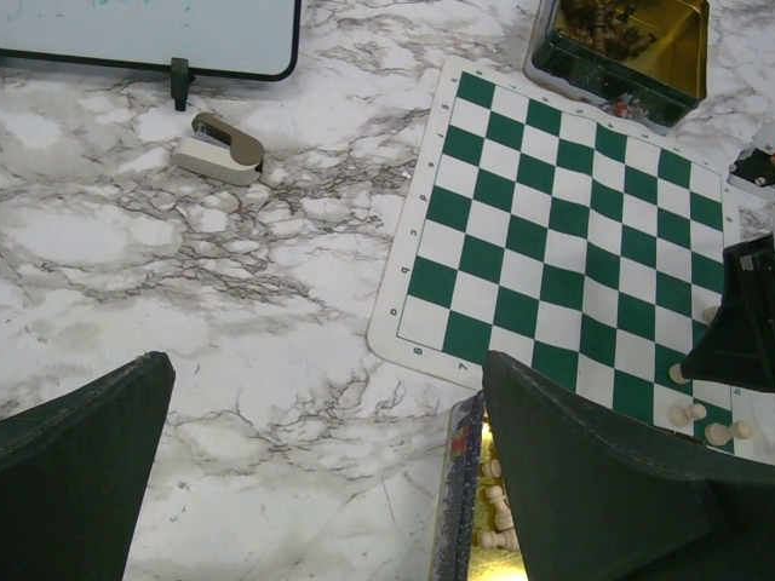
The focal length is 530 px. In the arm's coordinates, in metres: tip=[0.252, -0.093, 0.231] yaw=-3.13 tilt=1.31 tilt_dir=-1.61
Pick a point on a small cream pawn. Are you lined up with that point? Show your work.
Small cream pawn: at (683, 414)
Going straight down, the gripper lands at: (270, 463)
Error right in the image ≈ 0.330 m
Error up in the image ≈ 0.044 m
Image right, in the arm's axes = (cos(yaw), sin(yaw)) = (cos(-3.13), sin(-3.13)) = (-1.000, -0.012)
Image up, in the arm's axes = (-sin(yaw), cos(yaw)) = (0.012, -1.000)
Move = error right × image right + error up × image up = 0.330 × (-1.000, -0.012) + 0.044 × (0.012, -1.000) = (-0.329, -0.048) m
New position = tip + move = (0.252, -0.093) + (-0.329, -0.048) = (-0.077, -0.141) m
Length of the move = √((-0.329)² + (-0.048)²) = 0.332 m
Lined up (within 0.02 m)? 0.332 ≥ 0.02, so no
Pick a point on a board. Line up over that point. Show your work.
Board: at (234, 36)
Going straight down, the gripper lands at: (270, 463)
Error right in the image ≈ -0.052 m
Error up in the image ≈ 0.318 m
Image right, in the arm's axes = (cos(yaw), sin(yaw)) = (cos(-3.13), sin(-3.13)) = (-1.000, -0.012)
Image up, in the arm's axes = (-sin(yaw), cos(yaw)) = (0.012, -1.000)
Move = error right × image right + error up × image up = -0.052 × (-1.000, -0.012) + 0.318 × (0.012, -1.000) = (0.056, -0.317) m
New position = tip + move = (0.252, -0.093) + (0.056, -0.317) = (0.308, -0.410) m
Length of the move = √(0.056² + (-0.317)²) = 0.322 m
Lined up before moving (within 0.02 m)? 0.322 ≥ 0.02, so no
